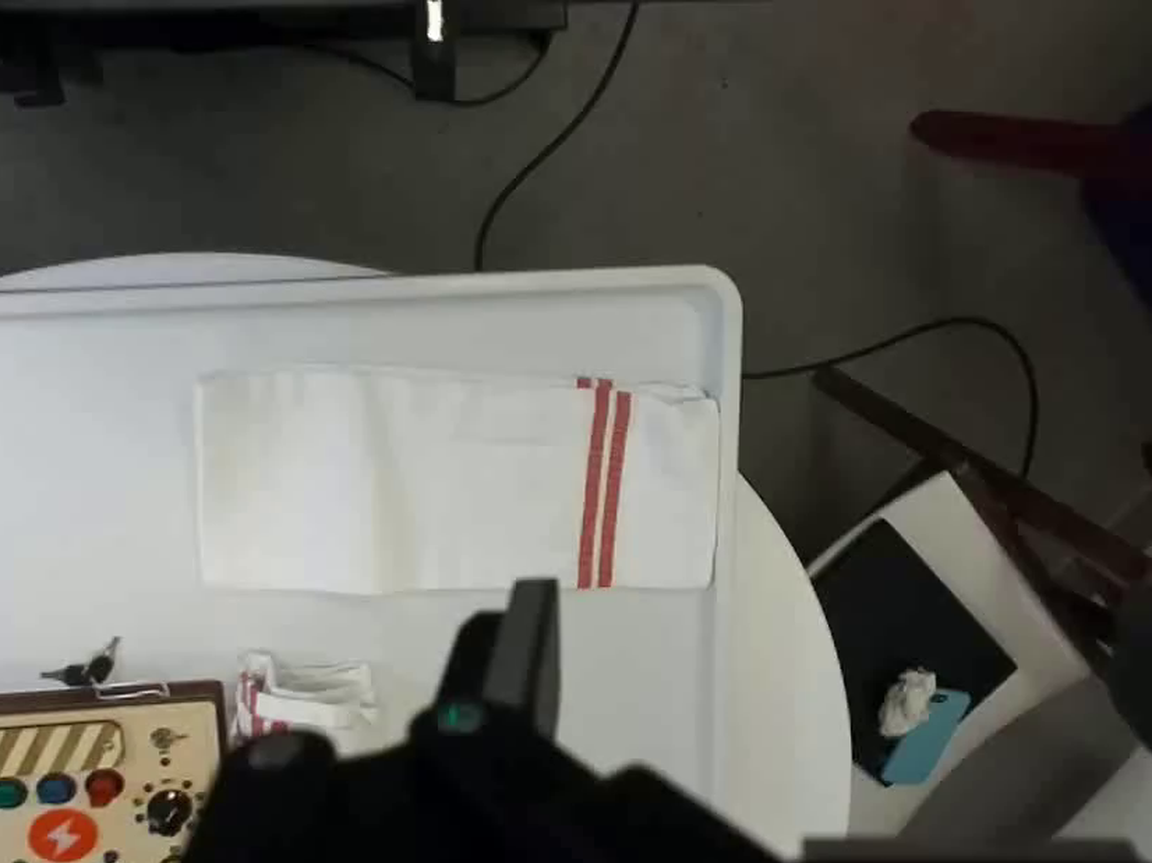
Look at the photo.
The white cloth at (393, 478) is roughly 14.4 centimeters across.
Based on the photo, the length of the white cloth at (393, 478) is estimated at 32.7 centimeters.
